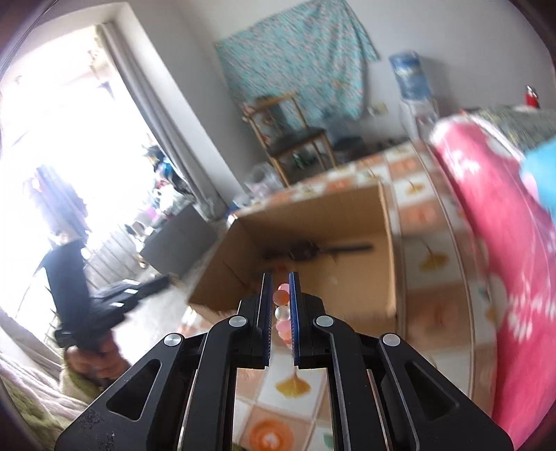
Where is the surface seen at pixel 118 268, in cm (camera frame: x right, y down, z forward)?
(-206.7, 50.3, 204.6)

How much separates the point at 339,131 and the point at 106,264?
2947mm

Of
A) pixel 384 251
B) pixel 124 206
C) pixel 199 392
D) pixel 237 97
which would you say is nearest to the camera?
pixel 199 392

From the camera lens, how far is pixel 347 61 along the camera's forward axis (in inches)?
50.59

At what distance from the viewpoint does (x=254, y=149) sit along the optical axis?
6.596 feet

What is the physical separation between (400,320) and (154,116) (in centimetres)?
199.4

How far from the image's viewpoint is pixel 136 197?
2.307 metres

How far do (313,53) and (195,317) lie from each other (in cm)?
191.8

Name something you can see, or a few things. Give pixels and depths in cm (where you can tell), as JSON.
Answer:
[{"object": "watch", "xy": [312, 250], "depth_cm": 41.4}, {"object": "box", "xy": [382, 222]}, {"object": "pink bead bracelet", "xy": [282, 305]}]

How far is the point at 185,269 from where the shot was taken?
1567 mm

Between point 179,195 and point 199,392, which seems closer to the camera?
point 199,392

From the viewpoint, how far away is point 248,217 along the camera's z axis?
44.4 cm

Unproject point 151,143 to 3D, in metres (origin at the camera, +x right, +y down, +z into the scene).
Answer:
(-1.804, -1.161, 2.327)

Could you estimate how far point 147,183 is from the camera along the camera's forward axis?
2.454 meters

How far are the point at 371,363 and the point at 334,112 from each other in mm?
1925

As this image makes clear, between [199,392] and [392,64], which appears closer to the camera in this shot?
[199,392]

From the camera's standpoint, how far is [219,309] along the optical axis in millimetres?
362

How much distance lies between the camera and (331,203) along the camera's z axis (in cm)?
36.3
